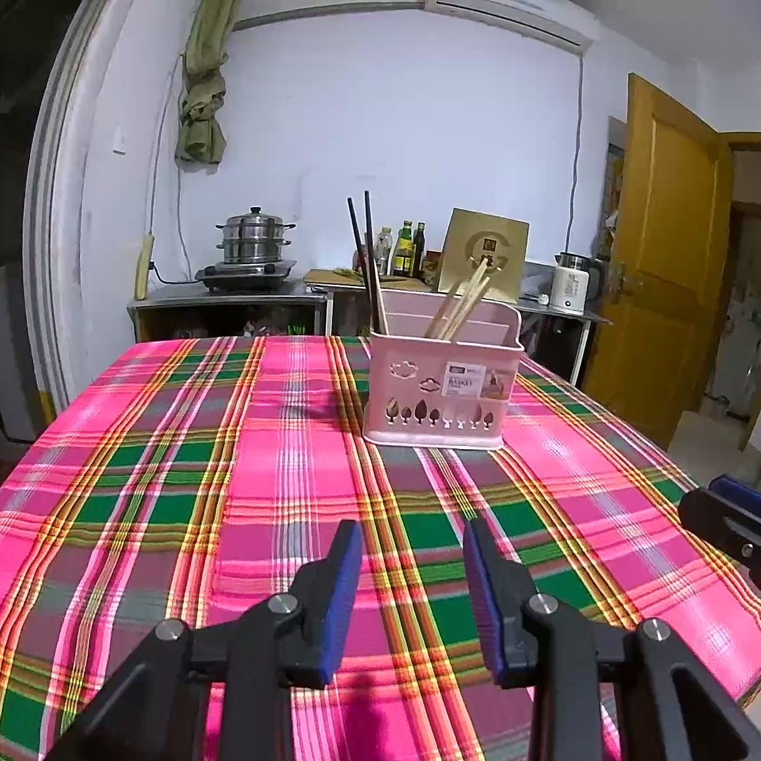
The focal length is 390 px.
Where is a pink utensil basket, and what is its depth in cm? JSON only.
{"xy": [434, 391], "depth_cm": 36.2}
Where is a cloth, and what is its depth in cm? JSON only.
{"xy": [205, 468], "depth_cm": 30.4}
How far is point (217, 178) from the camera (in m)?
1.266
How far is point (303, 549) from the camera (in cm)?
24.6
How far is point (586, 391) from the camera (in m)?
1.616
